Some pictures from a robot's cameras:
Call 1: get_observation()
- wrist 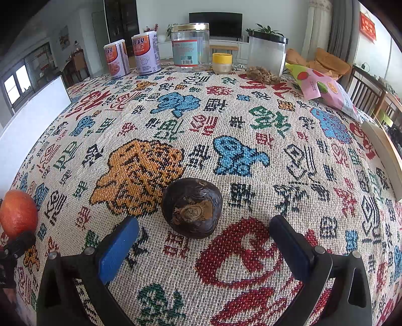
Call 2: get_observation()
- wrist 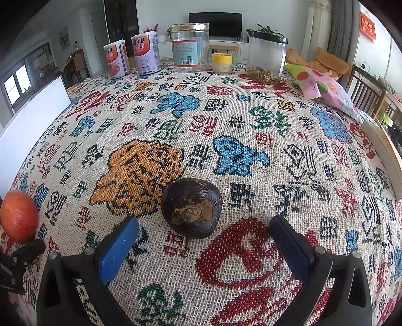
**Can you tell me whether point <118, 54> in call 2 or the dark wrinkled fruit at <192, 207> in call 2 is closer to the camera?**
dark wrinkled fruit at <192, 207> in call 2

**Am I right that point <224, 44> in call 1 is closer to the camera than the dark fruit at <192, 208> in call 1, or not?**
no

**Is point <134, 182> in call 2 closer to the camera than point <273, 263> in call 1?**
no

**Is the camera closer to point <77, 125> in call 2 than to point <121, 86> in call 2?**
yes

